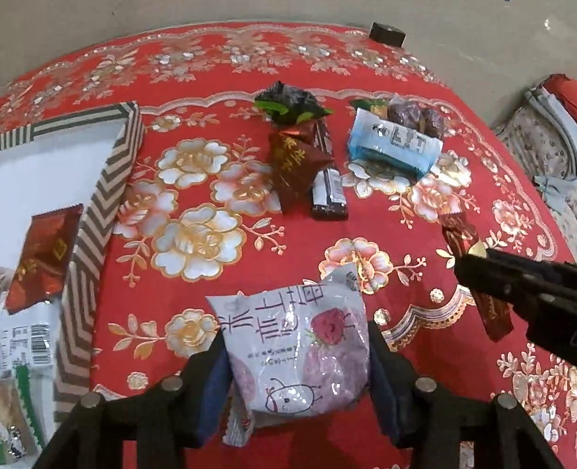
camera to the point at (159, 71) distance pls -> 302 millimetres
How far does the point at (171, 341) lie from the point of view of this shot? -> 144 millimetres
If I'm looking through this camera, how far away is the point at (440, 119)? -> 251 millimetres
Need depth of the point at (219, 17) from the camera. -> 445 millimetres
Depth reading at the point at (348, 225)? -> 204 millimetres
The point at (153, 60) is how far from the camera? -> 322 millimetres
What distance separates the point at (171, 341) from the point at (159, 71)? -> 329 millimetres
